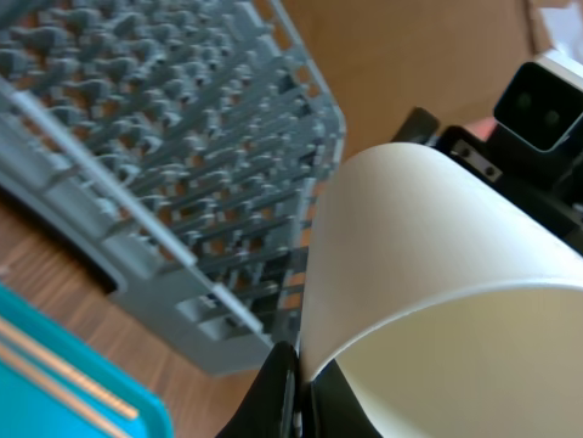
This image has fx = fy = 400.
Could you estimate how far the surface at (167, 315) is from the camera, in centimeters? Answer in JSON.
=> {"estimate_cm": 35.8}
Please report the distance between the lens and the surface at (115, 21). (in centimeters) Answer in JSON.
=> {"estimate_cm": 42.7}
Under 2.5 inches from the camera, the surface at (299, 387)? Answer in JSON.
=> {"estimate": false}
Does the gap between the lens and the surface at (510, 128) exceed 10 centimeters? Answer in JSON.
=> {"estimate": true}
